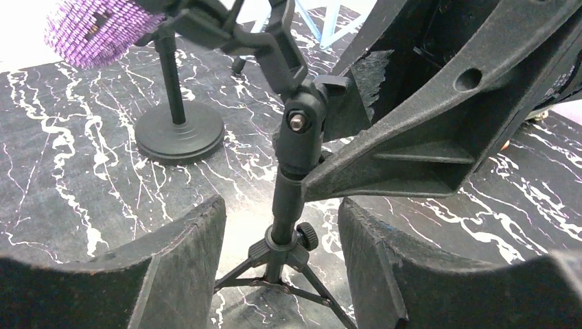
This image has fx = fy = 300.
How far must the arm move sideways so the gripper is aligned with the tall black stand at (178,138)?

left: 126 mm

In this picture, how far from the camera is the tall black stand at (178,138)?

357 mm

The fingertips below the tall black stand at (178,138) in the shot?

yes

